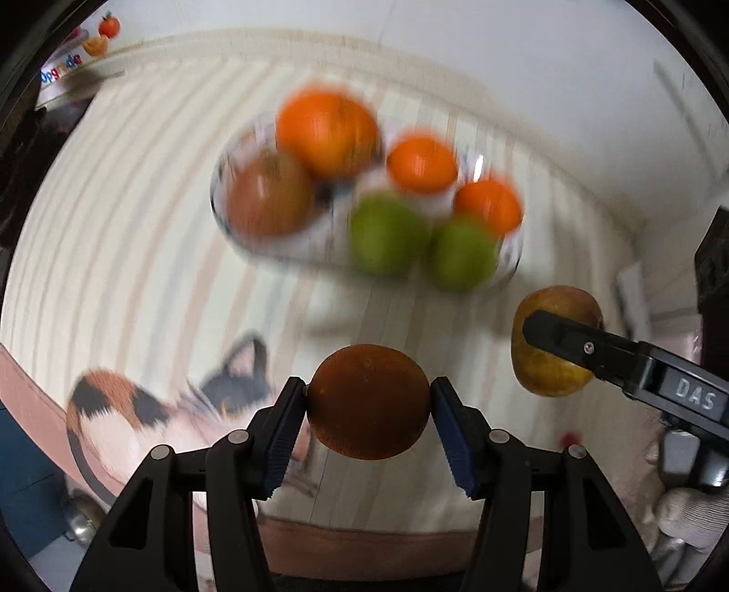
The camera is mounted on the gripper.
What's the camera's distance to the surface at (413,344)?
1: 404 mm
2: 725 mm
3: 225 mm
4: 1300 mm
3

What's the range from the camera to the surface at (278,530)?
1: 683 mm
2: 177 mm
3: 1341 mm
4: 348 mm
2

I want to know how far the surface at (526,148) is from the surface at (422,421).
1: 815 mm
2: 1710 mm
3: 389 mm
4: 185 mm
3

Depth to the surface at (371,532), please.
1: 1656 mm
2: 193 mm
3: 395 mm
4: 809 mm
2

Looking at this photo, is the surface at (422,421) farther from the camera than the surface at (493,213)?
1: No
2: Yes
1

Distance between the surface at (371,532) and the surface at (413,344) please
1: 383 mm
2: 1747 mm
3: 179 mm
4: 818 mm
3

Does the surface at (351,422) appear deeper in the image than the surface at (526,148)?
1: Yes
2: No
2

Give the 3D distance separating the surface at (493,213) and the surface at (351,422).
1: 466 mm
2: 191 mm
3: 298 mm
2

